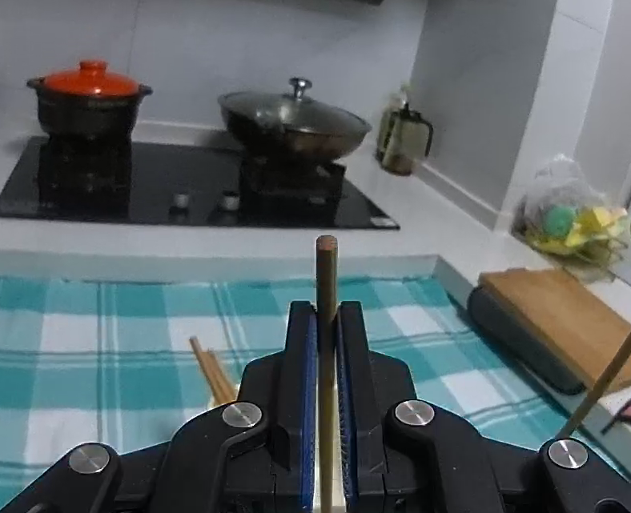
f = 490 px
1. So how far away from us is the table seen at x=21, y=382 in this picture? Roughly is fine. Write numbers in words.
Forty-nine centimetres.
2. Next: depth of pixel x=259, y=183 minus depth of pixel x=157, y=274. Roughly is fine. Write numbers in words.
Twenty-eight centimetres.
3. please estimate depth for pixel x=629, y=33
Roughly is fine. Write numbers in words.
Eighty-six centimetres.
